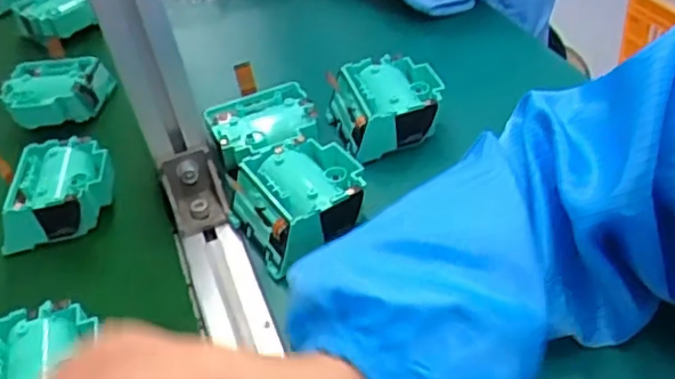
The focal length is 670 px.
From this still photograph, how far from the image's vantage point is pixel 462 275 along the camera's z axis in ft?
1.04

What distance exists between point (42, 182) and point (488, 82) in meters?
0.39

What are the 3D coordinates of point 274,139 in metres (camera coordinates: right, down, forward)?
(-0.044, -0.034, 0.462)

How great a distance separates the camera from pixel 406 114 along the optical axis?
0.47m

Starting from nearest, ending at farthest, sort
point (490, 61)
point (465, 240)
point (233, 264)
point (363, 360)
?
point (363, 360), point (465, 240), point (233, 264), point (490, 61)

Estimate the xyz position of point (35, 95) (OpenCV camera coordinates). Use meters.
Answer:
(-0.256, -0.080, 0.569)

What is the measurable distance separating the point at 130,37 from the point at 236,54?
34.9 cm

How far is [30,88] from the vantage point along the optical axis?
0.58 meters

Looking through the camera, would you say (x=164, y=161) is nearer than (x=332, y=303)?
No

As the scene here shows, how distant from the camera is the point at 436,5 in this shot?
61.4 centimetres

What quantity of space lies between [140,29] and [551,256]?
275 millimetres

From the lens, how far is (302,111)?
481 mm

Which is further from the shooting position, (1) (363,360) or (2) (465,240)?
(2) (465,240)

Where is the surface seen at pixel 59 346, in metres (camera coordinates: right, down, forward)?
(-0.151, 0.085, 0.364)

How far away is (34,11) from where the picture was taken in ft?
2.27

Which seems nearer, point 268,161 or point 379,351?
point 379,351

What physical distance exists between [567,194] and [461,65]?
32.6 centimetres

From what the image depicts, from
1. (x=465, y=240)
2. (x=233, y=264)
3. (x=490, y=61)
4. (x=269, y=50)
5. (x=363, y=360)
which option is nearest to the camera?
(x=363, y=360)

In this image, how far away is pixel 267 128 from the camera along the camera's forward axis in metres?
0.47

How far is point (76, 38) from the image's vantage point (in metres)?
0.70

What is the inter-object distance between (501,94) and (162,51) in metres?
0.31

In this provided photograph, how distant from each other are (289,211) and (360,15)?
358 mm

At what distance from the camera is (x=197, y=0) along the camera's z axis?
73.8 cm
